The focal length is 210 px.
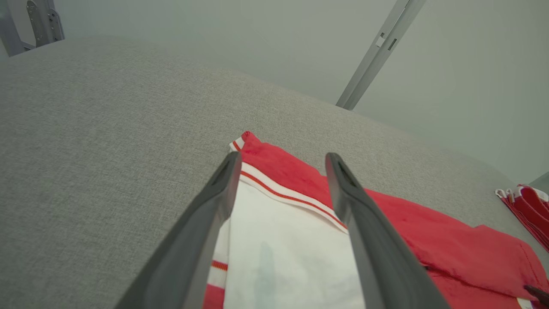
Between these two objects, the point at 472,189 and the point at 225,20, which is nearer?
the point at 472,189

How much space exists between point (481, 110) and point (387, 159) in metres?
0.71

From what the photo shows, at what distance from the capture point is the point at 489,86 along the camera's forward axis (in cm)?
66.6

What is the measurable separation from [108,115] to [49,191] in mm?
96

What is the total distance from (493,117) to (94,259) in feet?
3.69

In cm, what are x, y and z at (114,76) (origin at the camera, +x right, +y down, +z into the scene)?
(-21.2, -9.4, 26.8)

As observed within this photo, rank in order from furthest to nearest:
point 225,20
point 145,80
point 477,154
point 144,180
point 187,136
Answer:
1. point 477,154
2. point 225,20
3. point 145,80
4. point 187,136
5. point 144,180

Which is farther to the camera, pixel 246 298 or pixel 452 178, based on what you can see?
pixel 452 178

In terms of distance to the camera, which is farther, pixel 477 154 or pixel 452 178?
pixel 477 154

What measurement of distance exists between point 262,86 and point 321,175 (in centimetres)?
21.3

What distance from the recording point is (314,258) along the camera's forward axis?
16.3 cm

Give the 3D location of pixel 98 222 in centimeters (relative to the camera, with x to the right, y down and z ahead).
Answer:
(-12.9, 5.5, 14.7)

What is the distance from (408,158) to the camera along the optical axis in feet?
1.17

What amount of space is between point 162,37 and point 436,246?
0.82 meters

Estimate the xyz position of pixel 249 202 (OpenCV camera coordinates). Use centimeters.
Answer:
(-2.2, 4.8, 18.2)

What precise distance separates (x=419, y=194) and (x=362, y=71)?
0.50 metres

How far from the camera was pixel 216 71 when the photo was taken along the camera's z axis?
0.37 metres

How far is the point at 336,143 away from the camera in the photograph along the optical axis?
31.2 centimetres

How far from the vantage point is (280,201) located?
0.612 ft

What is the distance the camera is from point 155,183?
181mm

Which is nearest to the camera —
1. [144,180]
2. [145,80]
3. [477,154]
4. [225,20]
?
[144,180]

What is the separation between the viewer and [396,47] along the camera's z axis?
0.62 metres

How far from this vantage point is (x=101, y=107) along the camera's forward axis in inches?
8.69
